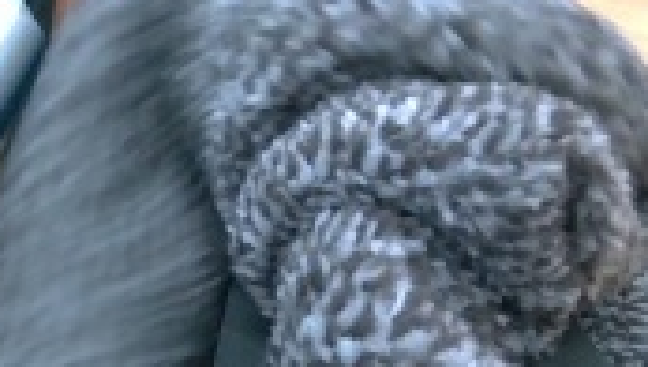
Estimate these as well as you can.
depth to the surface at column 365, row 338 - 7 centimeters
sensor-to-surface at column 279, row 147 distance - 8 centimeters
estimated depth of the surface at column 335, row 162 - 8 centimeters
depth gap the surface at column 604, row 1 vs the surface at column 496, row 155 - 23 centimeters
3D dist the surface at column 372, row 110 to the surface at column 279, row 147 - 1 centimeter
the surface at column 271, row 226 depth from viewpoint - 8 centimeters
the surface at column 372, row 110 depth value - 8 centimeters
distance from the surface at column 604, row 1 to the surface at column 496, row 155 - 25 centimeters
